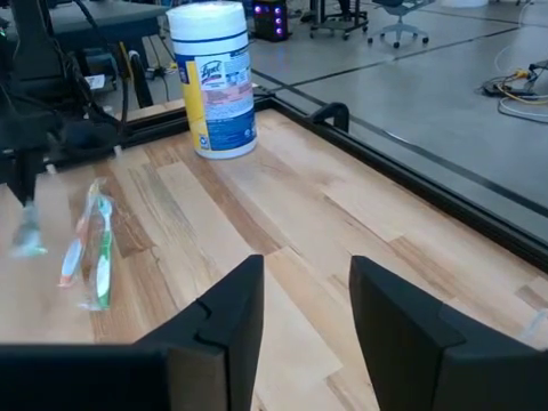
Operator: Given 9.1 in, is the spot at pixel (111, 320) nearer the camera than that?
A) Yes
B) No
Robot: B)
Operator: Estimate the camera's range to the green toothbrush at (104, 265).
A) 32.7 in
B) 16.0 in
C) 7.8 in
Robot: B)
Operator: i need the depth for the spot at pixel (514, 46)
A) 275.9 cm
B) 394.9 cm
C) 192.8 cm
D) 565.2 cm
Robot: B)
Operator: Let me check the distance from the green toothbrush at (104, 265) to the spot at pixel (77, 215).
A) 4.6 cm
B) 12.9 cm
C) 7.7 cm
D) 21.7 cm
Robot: B)
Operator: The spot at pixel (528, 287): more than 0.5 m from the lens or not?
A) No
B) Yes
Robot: A)
